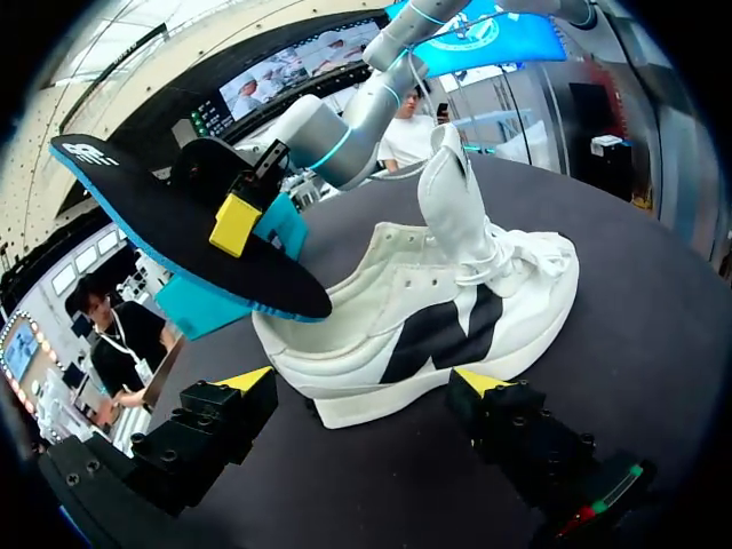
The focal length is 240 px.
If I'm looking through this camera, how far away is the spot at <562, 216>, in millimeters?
270 mm.

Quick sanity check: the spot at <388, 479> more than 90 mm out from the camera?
Yes.

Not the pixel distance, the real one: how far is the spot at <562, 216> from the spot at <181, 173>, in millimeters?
488 mm.

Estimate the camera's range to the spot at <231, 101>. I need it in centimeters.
449 cm.

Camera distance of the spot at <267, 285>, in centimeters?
13 cm.

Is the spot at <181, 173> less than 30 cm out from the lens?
Yes.

